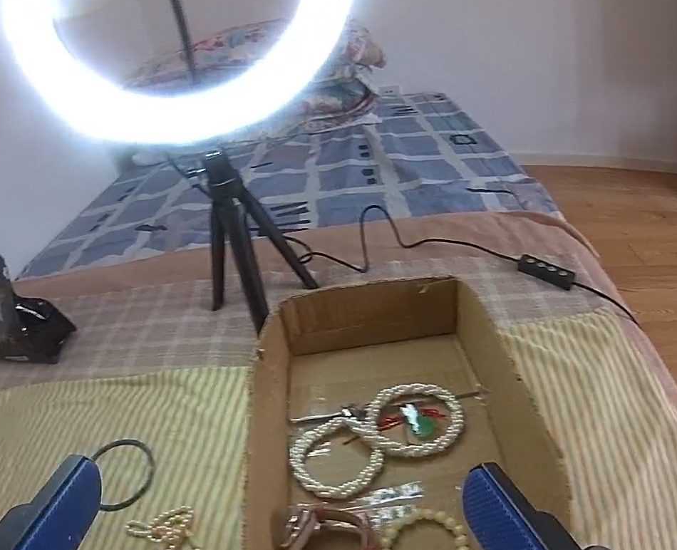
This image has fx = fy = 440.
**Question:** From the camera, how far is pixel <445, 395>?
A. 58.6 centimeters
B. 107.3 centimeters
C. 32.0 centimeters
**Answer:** C.

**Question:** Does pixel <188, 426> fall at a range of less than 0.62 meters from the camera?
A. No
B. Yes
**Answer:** B.

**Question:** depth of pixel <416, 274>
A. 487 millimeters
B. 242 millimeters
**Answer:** A.

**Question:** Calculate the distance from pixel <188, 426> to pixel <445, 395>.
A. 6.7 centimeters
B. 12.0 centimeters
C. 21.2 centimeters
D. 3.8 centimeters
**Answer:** C.

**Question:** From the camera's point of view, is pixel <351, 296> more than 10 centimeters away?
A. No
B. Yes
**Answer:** B.

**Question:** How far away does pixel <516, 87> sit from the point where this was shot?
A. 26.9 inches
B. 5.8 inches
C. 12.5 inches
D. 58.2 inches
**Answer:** D.

